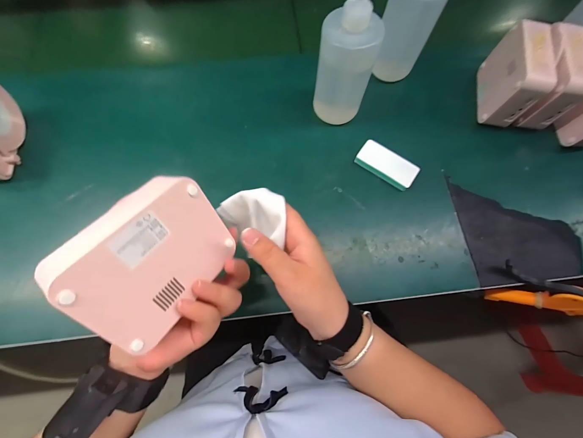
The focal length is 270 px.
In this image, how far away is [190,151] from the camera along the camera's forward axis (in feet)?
1.45

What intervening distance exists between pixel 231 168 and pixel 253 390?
316 millimetres

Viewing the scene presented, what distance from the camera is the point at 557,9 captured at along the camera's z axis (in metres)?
0.49

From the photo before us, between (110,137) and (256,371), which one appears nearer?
(256,371)

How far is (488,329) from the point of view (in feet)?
3.44

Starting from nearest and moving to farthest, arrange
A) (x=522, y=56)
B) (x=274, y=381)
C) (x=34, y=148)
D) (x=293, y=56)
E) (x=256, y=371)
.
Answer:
(x=274, y=381) → (x=256, y=371) → (x=522, y=56) → (x=34, y=148) → (x=293, y=56)

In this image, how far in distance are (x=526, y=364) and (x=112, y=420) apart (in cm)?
124.7

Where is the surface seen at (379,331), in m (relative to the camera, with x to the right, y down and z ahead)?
(0.094, 0.120, 0.290)

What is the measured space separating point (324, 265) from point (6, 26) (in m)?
0.75

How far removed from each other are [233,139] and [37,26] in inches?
19.25

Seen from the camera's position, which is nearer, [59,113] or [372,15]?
[372,15]

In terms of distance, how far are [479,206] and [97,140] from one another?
610 millimetres

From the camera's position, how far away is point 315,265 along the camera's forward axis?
0.25 m

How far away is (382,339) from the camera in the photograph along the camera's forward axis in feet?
0.94

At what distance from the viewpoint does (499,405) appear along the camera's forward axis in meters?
1.09

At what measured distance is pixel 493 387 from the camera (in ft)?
3.59

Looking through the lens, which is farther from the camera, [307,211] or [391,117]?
[391,117]

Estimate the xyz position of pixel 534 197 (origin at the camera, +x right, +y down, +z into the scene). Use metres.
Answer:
(0.376, -0.033, 0.418)

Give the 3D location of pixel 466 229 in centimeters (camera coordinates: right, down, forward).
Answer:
(25.9, 1.6, 39.9)

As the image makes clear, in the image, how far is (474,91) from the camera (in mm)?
478

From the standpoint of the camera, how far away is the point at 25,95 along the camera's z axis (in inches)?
17.99

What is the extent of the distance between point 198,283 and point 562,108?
0.56 meters

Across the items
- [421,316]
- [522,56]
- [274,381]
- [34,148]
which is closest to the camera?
[274,381]
